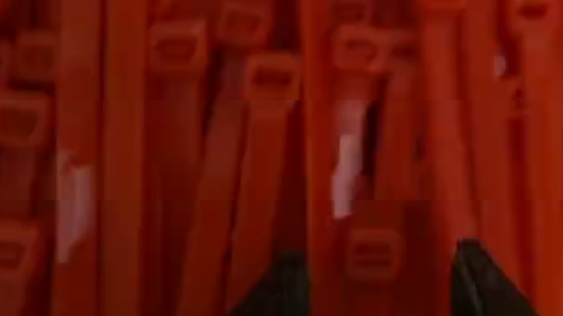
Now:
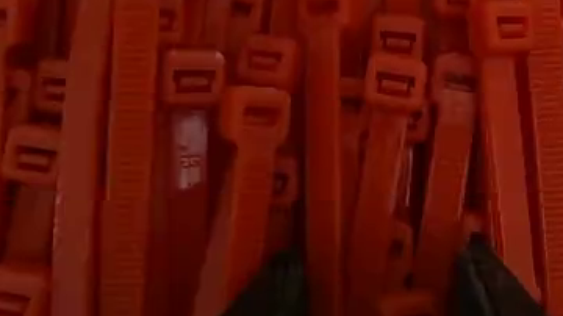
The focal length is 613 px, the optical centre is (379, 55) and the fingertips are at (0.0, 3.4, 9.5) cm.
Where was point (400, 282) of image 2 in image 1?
[361, 219]
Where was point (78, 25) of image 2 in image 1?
out of view
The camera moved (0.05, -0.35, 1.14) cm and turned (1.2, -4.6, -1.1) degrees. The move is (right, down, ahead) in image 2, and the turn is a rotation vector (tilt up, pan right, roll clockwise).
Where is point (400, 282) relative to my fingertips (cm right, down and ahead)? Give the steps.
Same point in image 1: (361, 219)
Lens distortion: small
Without the rotation = (361, 219) rotated by (-1.2, 4.6, 1.1) degrees = (407, 233)
Parallax in y = 233 - 282 = -49 px
Pixels from centre = 233 - 55 = 178 px
Depth = (focal length * move down - pixels from centre * move ahead) / parallax = (613 * (-0.35) - 178 * 1.14) / (-49) = (-214.55 - 202.92) / (-49) = -417.47 / (-49) = 8.5 cm
Right of the camera = (x - centre x) * depth / focal length = (400 - 379) * 8.5 / 613 = 0.3 cm
Down from the camera = (y - centre y) * depth / focal length = (282 - 55) * 8.5 / 613 = 3.1 cm
From the fingertips = (right, down, depth) - fingertips = (0.3, 3.1, 8.5) - (0.0, 3.4, 9.5) = (0.3, -0.3, -1.0) cm
Would closing now pinch that exact spot? yes
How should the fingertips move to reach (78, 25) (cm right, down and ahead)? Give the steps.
Same point in image 1: out of view, so can't triangulate
Depth by eye: about 8.9 cm
Right of the camera = (x - centre x) * depth / focal length = (78 - 379) * 8.9 / 613 = -4.4 cm
Down from the camera = (y - centre y) * depth / focal length = (25 - 55) * 8.9 / 613 = -0.4 cm
From the fingertips = (right, down, depth) - fingertips = (-4.4, -0.4, 8.9) - (0.0, 3.4, 9.5) = (-4.4, -3.8, -0.6) cm
Would closing now pinch that exact spot? no
